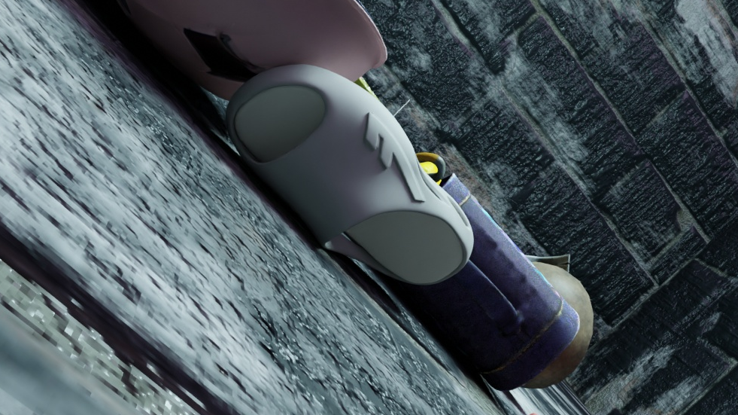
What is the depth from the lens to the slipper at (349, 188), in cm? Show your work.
Opposite edges: (256, 74), (446, 280)
Actual size parallel to the image plane ≈ 22.2 cm
Size in pixels = √((446 − 256)² + (280 − 74)²) = 280 px
Focal length ≈ 690 px
Distance from the camera = focal length × actual size ÷ size in pixels = 690 × 22.2 ÷ 280 = 54.7 cm
